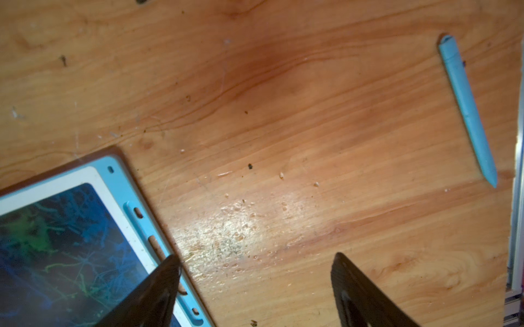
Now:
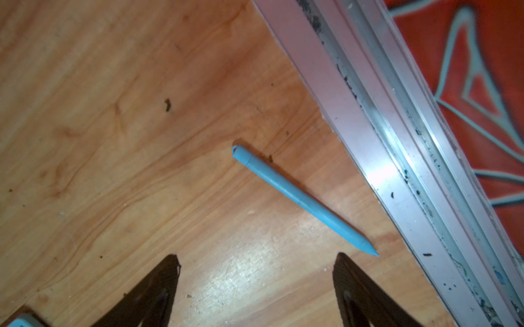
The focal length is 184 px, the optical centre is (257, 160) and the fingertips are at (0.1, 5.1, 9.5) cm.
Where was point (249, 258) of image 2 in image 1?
[391, 161]
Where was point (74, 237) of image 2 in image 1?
[226, 77]
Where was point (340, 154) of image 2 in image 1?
[514, 84]
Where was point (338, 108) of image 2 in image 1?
out of view
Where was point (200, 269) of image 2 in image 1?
[342, 158]
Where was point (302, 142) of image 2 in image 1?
[495, 59]
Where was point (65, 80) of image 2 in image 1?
out of view
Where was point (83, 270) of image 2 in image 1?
[215, 122]
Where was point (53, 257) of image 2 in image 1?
[187, 94]
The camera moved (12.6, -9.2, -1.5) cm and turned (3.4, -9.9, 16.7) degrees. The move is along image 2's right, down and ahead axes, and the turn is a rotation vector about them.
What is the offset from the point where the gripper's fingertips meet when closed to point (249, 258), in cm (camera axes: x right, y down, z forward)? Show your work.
Match in image 1: (391, 161)
Lens distortion: small
With the camera's turn undone = (391, 161) rotated by (-3.4, 9.9, -16.7) degrees = (441, 123)
Disparity in x = 441 - 249 = 192 px
Pixels from centre = 441 - 257 = 184 px
Depth = (focal length · move right - pixels from centre · move ahead) / disparity = (184 · 12.6 - 184 · (-1.5)) / 192 = (2318.4 - (-276)) / 192 = 2594.4 / 192 = 13.5 cm
Right of the camera ≈ -0.6 cm
Down from the camera ≈ 6.8 cm
Offset = (right, down, depth) - fingertips = (-0.6, 6.8, 13.5) - (0.1, 5.1, 9.5) = (-0.7, 1.7, 4.0) cm
Between the fingers? no
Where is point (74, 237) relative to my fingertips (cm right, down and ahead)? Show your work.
Match in image 1: (226, 77)
Lens distortion: small
With the camera's turn undone = (226, 77) rotated by (-3.4, 9.9, -16.7) degrees = (238, 99)
Disparity in x = 238 - 74 = 164 px
Pixels from centre = 238 - 257 = -19 px
Depth = (focal length · move right - pixels from centre · move ahead) / disparity = (184 · 12.6 - (-19) · (-1.5)) / 164 = (2318.4 - 28.5) / 164 = 2289.9 / 164 = 14.0 cm
Right of the camera ≈ -14.0 cm
Down from the camera ≈ 5.5 cm
Offset = (right, down, depth) - fingertips = (-14.0, 5.5, 14.0) - (0.1, 5.1, 9.5) = (-14.1, 0.4, 4.5) cm
Between the fingers? no
